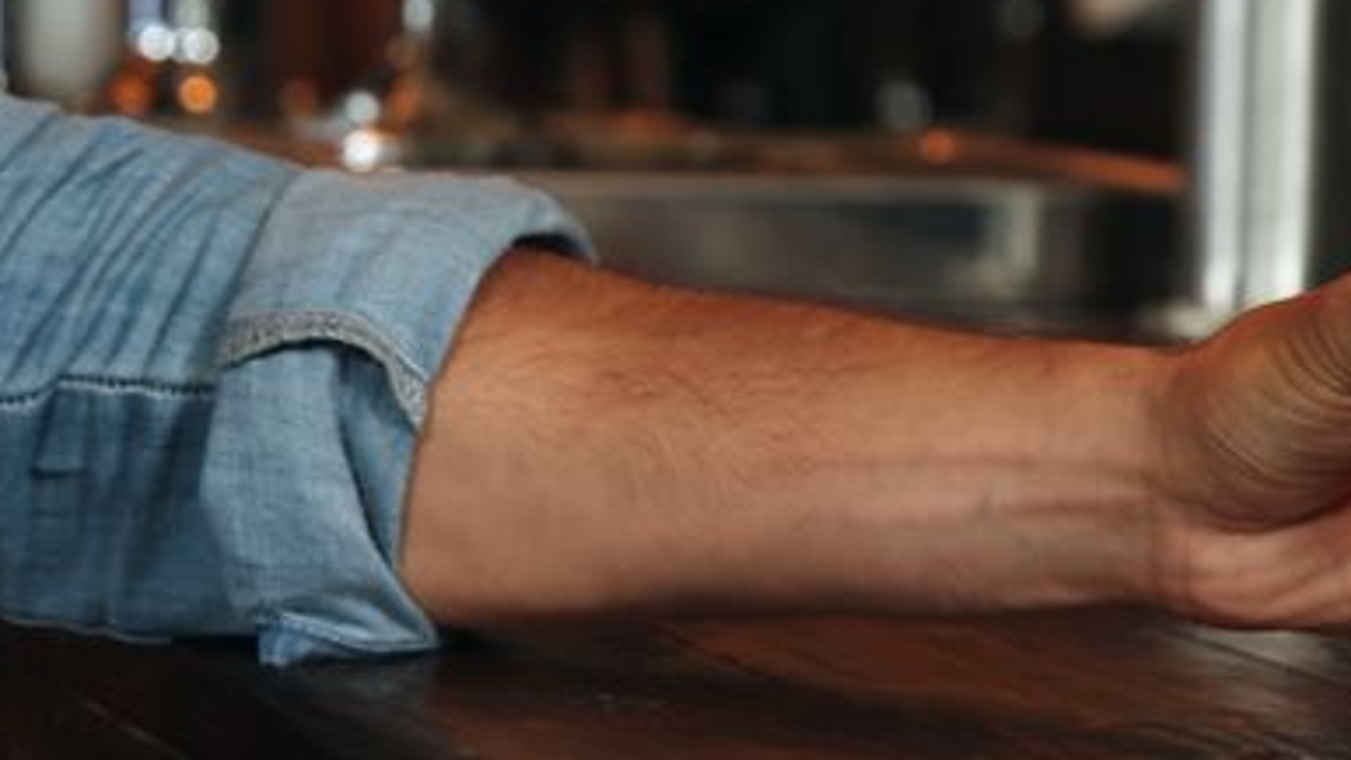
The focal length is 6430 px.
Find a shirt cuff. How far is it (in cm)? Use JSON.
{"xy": [344, 394], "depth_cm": 142.8}
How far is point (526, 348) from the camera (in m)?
1.435
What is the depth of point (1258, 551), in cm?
132.7
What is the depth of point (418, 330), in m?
1.431
